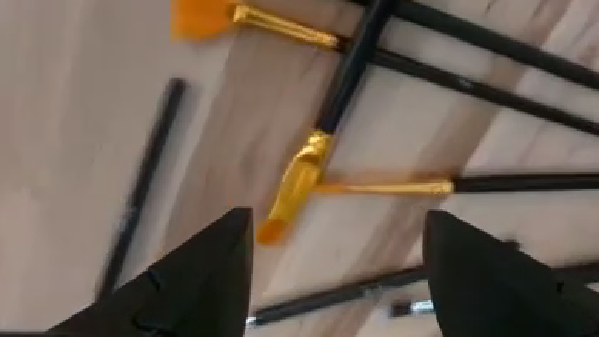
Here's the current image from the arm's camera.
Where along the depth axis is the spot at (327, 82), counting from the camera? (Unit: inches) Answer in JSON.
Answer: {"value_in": 6.1}
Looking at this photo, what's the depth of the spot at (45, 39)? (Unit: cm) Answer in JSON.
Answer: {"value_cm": 14.8}
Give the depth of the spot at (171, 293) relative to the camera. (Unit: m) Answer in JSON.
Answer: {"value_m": 0.070}
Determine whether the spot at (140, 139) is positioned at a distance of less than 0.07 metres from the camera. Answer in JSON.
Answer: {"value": false}
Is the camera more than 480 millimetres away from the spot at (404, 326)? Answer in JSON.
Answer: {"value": false}
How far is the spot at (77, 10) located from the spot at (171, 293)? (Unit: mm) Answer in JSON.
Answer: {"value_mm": 109}
